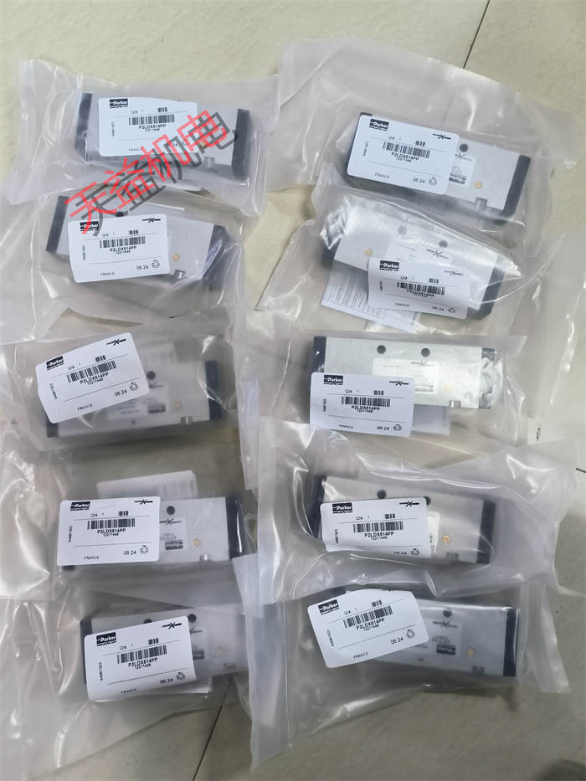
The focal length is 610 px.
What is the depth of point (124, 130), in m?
0.514
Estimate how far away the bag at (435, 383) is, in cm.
51.1
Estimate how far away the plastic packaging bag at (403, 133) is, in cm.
52.4
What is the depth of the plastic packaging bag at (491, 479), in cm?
50.1
